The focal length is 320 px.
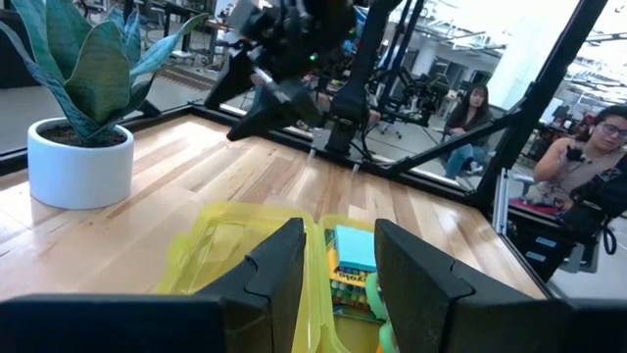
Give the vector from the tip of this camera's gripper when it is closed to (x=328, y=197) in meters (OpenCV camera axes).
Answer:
(0.013, 0.013, 0.452)

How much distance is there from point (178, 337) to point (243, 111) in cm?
84.7

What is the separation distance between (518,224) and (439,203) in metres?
0.21

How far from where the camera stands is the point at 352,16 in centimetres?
33.3

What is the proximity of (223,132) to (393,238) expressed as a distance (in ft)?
2.17

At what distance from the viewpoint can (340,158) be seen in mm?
735

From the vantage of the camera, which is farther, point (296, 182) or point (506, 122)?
point (506, 122)

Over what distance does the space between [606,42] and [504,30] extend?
4.161 feet

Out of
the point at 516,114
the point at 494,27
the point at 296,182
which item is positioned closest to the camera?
the point at 296,182

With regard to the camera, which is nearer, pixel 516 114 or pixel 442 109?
pixel 516 114

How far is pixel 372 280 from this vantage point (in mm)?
278

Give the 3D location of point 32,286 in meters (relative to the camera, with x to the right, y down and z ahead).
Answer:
(-0.219, 0.083, 0.243)

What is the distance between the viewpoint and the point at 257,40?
333 mm

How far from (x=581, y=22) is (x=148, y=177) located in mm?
792

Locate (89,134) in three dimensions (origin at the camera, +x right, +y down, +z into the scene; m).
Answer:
(-0.242, -0.048, 0.336)

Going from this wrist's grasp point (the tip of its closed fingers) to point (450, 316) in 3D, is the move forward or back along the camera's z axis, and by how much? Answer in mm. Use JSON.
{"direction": "back", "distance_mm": 49}

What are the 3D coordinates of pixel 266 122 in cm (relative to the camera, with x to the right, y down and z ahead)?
(-5.4, -6.4, 35.4)

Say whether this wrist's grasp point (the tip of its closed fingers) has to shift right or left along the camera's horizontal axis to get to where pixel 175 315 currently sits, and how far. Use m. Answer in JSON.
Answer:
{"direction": "left", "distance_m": 0.025}

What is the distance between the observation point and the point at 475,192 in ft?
2.38

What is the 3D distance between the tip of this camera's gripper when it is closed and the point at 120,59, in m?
0.27

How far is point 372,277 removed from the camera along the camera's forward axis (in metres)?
0.28

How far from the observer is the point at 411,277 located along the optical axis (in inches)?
2.98

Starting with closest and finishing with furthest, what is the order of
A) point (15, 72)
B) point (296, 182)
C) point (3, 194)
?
point (3, 194), point (296, 182), point (15, 72)

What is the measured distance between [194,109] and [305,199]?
0.41 metres

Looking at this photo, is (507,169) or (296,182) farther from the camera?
(507,169)

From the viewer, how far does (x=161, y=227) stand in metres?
0.35

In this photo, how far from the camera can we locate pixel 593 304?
0.119 ft
